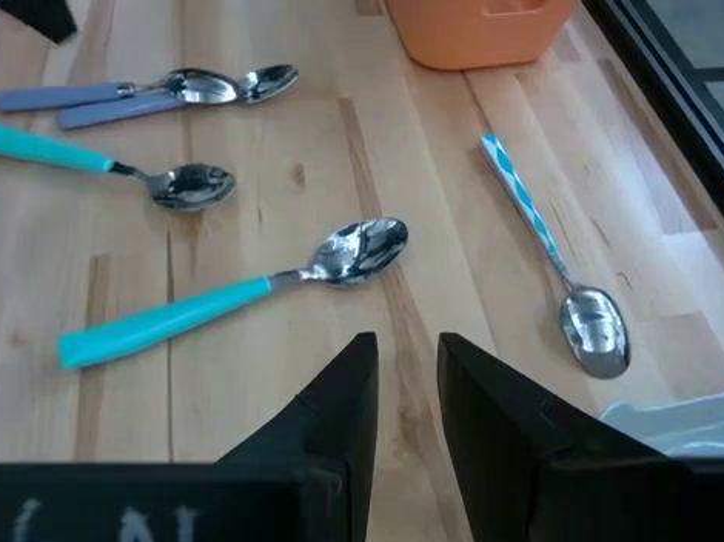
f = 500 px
Query: Sharing only one half of the picture, left or right, which half would mostly show the teal handle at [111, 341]?
Result: left
Query: If a hook dragged the teal handle horizontally until it reached the nearer side edge of the picture, would it move right or left?
Result: left
